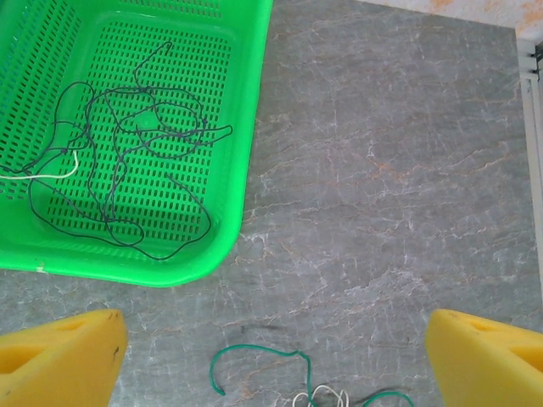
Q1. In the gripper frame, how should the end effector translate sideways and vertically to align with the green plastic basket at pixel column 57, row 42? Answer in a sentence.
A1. It's 0.249 metres left and 0.071 metres up in the gripper's frame.

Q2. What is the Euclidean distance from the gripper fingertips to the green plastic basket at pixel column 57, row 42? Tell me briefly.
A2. Looks like 0.434 metres.

